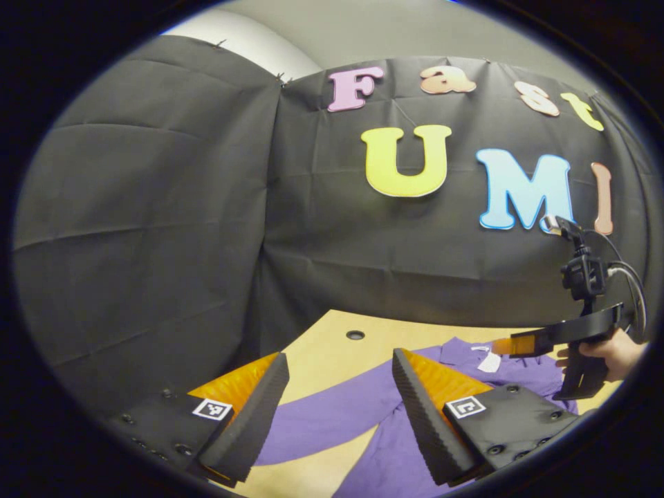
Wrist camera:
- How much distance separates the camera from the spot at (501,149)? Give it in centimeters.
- About 46.6 cm from the camera.
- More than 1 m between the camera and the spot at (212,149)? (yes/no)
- no
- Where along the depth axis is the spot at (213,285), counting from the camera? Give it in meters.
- The depth is 0.788 m.
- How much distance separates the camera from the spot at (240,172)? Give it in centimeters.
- That's 84.6 cm.
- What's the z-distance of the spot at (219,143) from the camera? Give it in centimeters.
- I'd estimate 71.8 cm.
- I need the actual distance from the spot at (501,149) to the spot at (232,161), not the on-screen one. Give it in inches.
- About 39.3 in apart.
